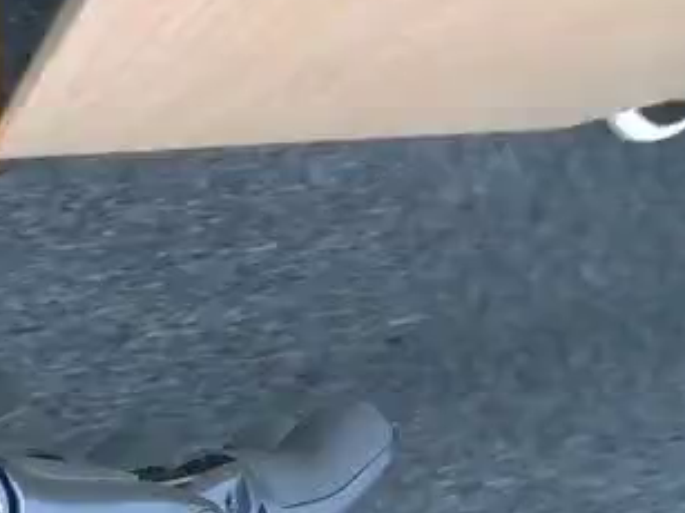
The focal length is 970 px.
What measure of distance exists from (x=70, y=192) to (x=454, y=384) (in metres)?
0.390

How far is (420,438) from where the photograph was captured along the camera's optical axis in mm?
909

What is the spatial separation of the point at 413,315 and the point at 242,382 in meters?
0.173

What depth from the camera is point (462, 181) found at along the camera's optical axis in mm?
942

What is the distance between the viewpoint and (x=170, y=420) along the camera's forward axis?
814mm

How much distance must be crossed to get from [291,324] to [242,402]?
8.1 cm

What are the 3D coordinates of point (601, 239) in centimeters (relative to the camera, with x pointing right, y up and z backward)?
(24.1, 1.9, -100.6)

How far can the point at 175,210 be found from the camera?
0.822m

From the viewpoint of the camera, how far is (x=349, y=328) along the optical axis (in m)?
0.885

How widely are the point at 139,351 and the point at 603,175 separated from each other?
0.493 metres

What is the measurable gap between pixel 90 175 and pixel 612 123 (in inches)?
20.29

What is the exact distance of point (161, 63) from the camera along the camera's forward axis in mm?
508

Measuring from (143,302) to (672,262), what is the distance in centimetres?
53.8

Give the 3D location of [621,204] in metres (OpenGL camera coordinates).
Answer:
(0.264, 0.054, -1.018)

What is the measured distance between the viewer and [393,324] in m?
0.904

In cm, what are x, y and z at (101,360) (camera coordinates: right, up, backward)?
(-20.1, -8.7, -79.1)

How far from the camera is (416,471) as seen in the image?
905 mm

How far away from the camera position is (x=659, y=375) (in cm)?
102.4
